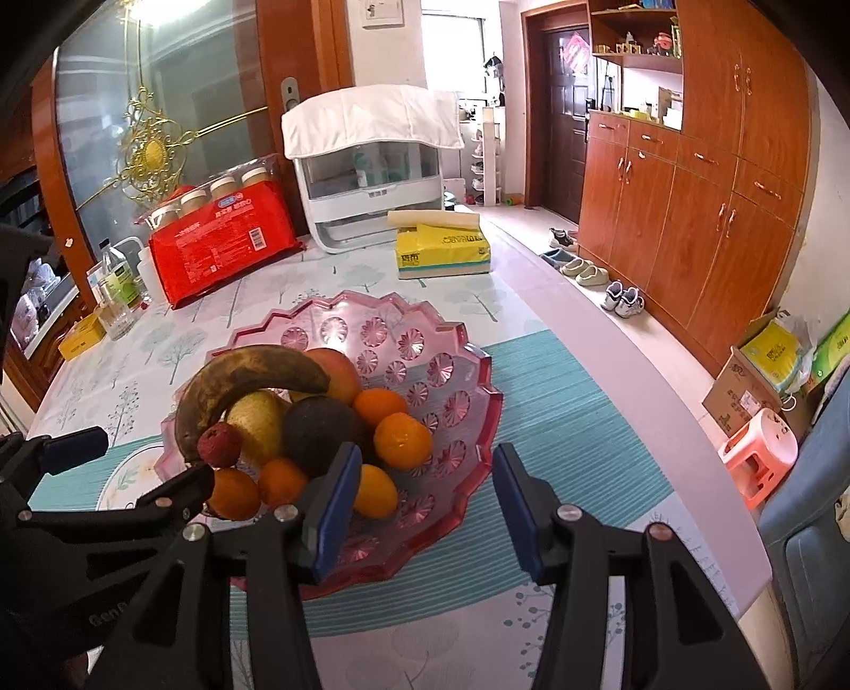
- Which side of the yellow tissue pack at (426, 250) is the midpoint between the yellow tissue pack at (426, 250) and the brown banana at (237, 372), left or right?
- left
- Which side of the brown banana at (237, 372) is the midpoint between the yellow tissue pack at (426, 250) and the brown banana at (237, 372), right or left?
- right
